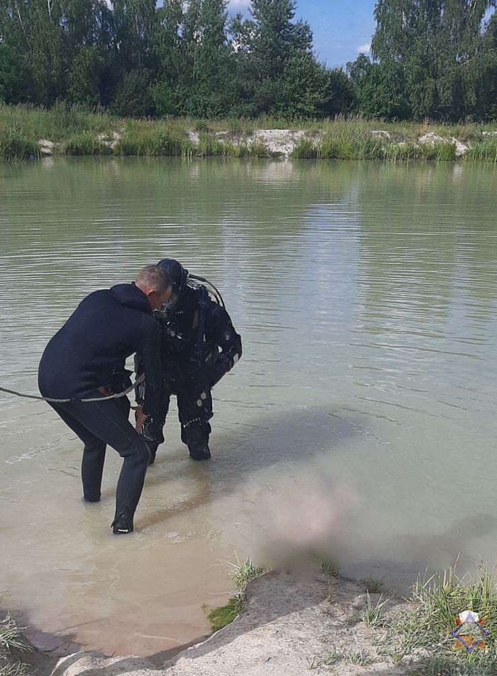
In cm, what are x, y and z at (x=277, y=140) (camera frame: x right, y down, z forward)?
(152, -1051, 3525)

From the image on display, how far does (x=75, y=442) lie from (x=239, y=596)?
225cm

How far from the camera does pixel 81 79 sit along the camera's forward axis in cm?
5009

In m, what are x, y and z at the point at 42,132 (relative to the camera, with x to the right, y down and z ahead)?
(-9.80, -9.77, 31.58)

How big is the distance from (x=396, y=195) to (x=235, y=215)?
5919 millimetres

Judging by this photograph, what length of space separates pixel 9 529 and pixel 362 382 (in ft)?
11.3

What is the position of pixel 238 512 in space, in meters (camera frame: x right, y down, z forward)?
(-0.07, 1.11, 4.22)

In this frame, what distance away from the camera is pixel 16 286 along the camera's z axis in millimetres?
9164

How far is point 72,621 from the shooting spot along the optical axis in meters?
3.18

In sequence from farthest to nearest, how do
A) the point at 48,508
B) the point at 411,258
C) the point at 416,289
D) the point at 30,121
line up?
1. the point at 30,121
2. the point at 411,258
3. the point at 416,289
4. the point at 48,508

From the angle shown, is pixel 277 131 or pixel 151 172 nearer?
pixel 151 172

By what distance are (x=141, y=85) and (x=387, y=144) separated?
86.4ft

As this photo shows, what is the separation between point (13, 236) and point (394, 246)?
23.0 feet

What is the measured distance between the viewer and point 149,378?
3.67 m

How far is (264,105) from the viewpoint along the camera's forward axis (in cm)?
5181

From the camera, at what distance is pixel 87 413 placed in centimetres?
362

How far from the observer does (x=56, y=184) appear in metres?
19.6

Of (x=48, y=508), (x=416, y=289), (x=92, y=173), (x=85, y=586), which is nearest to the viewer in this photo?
(x=85, y=586)

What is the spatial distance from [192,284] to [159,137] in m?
29.9

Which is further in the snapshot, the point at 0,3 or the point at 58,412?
the point at 0,3

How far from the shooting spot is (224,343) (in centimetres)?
444

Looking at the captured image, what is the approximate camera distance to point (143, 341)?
3512 mm
